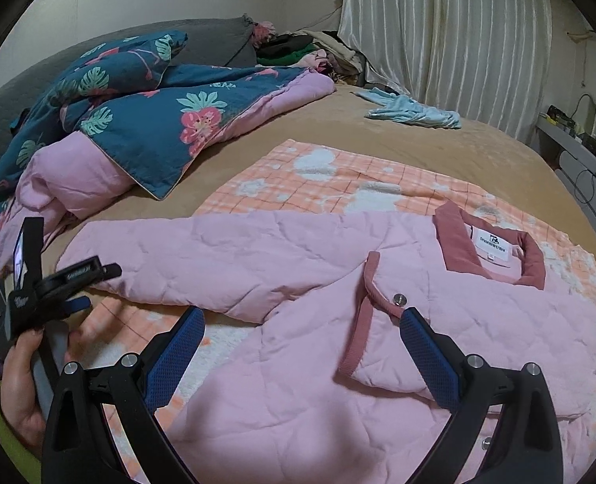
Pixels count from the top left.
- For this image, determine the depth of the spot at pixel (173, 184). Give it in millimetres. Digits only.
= 480
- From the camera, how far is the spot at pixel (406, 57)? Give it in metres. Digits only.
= 1.668
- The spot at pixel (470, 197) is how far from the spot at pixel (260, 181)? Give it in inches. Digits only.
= 18.0
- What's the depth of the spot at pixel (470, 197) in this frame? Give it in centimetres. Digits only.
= 42.4
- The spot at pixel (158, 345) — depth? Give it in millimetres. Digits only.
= 75
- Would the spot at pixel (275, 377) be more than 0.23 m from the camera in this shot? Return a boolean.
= false
